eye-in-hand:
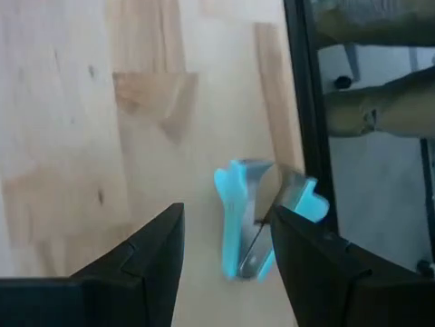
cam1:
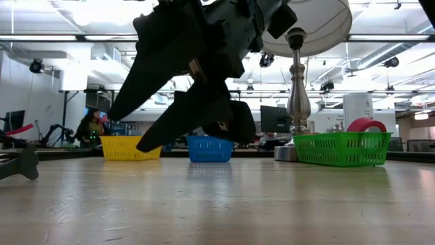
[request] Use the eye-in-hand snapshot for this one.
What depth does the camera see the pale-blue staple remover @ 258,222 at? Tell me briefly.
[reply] About 14.6 centimeters.
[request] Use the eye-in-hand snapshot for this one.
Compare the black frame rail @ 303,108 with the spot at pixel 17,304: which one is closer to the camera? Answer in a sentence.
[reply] The closer one is the spot at pixel 17,304.
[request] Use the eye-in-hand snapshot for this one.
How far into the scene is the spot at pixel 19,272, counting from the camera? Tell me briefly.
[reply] Around 10.2 centimeters.
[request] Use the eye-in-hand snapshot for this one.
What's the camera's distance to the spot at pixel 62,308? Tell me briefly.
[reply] Roughly 3.5 centimeters.
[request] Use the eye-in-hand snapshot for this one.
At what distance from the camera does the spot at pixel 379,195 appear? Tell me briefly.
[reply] Maybe 146.5 centimeters.
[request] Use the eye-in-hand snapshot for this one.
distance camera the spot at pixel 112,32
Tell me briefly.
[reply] About 12.1 centimeters from the camera.
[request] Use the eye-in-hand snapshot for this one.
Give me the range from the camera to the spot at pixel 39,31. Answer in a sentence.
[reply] The depth is 10.8 centimeters.
